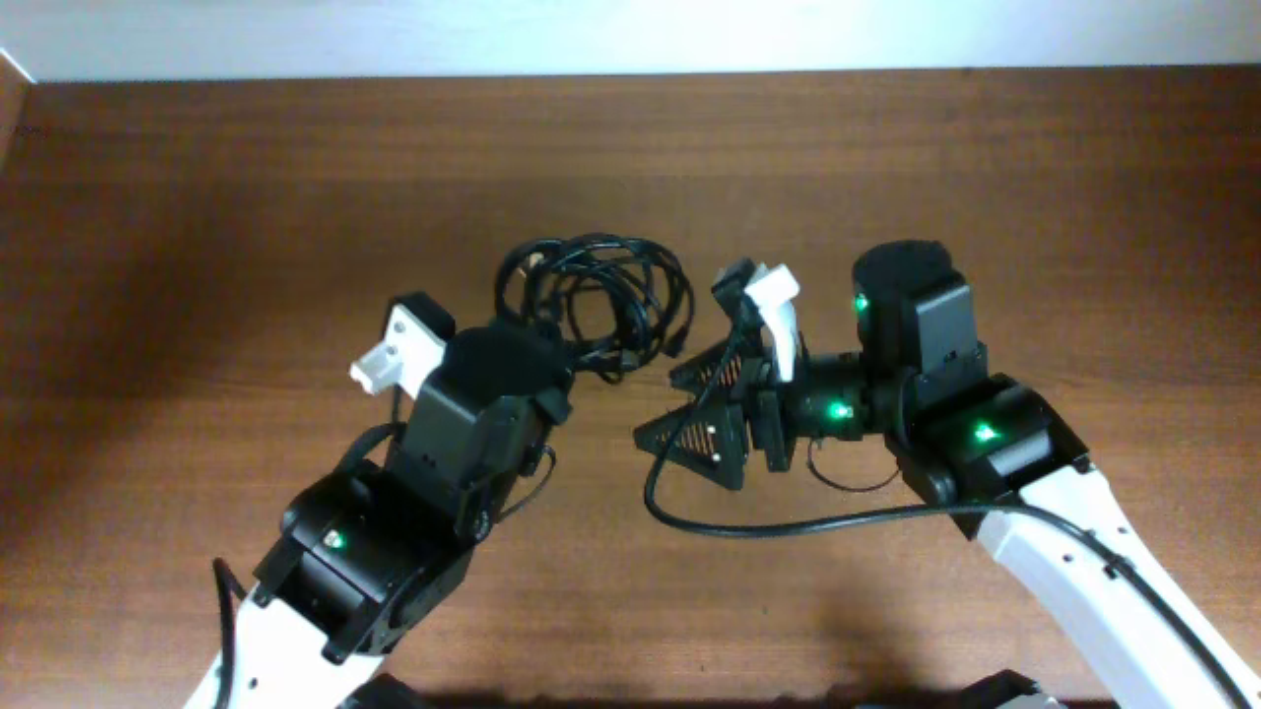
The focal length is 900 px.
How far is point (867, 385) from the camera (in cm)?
58.2
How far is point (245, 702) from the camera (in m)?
0.419
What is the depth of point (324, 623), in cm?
42.8
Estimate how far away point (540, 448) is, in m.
0.605
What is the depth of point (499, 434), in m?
0.466
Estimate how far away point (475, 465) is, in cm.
47.5
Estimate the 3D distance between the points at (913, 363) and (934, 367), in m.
0.013
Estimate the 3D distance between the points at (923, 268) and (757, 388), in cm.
12.4
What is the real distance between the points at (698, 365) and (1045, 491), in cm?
27.1
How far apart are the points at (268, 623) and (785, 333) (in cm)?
38.5
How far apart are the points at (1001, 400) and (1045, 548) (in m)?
0.091
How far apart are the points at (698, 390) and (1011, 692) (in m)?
0.331
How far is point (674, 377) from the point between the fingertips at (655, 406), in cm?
4.8
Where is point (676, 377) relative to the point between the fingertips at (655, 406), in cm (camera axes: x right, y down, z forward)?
1.8, -2.0, 3.9
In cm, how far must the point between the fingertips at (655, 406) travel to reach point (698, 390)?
5.3
